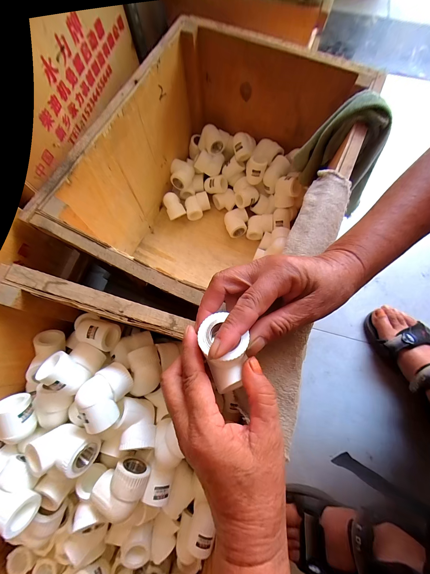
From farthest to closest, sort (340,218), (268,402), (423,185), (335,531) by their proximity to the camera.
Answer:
(335,531)
(340,218)
(423,185)
(268,402)

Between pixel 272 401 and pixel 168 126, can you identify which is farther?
pixel 168 126

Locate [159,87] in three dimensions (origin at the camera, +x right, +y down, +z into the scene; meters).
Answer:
(-0.097, -0.344, 0.400)

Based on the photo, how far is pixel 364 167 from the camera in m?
0.352

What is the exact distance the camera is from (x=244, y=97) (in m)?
0.476

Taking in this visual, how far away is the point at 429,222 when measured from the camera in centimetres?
21.1

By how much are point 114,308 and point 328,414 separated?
1.439 feet

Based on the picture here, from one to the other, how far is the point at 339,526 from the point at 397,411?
0.220 metres

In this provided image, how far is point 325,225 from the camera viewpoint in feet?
0.878

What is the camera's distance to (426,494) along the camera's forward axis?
1.294 ft

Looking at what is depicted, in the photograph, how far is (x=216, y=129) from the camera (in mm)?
504

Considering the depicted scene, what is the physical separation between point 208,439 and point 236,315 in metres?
0.082

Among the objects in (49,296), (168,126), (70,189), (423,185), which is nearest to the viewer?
(423,185)

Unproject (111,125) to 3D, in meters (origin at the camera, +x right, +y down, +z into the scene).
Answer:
(-0.149, -0.231, 0.332)

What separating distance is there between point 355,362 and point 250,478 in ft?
1.364

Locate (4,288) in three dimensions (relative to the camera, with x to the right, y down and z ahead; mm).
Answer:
(-231, 1, 255)

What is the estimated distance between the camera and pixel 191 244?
53.8 centimetres

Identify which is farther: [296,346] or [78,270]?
[78,270]

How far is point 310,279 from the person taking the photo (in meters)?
0.180

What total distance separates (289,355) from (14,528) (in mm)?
331

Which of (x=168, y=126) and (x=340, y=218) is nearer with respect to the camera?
(x=340, y=218)

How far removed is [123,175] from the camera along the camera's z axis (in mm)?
400

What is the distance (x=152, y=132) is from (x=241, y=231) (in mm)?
255
